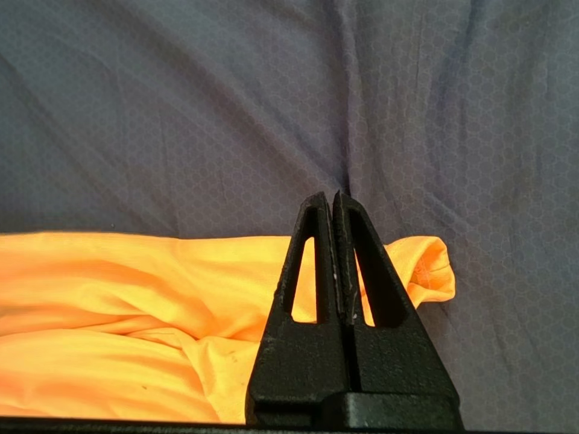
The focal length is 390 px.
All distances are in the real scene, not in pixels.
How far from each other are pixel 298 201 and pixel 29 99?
24.6cm

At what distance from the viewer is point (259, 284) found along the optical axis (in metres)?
0.24

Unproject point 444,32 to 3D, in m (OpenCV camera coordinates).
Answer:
(0.096, -0.114, 0.235)

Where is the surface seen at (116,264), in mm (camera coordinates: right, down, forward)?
(-116, 32, 258)

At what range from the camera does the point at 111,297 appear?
0.25 metres

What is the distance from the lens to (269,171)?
0.866ft

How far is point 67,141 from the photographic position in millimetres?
308

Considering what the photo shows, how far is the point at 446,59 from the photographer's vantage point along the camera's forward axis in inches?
9.25

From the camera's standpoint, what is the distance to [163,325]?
0.25m

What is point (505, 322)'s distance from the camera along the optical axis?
22.7 centimetres

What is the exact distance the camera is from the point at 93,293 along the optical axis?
0.25 metres

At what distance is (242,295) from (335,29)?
0.585 feet

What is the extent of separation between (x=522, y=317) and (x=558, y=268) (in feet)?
0.12

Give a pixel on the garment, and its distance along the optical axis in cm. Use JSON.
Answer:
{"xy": [89, 289], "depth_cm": 25.4}

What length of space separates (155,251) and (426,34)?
0.22m
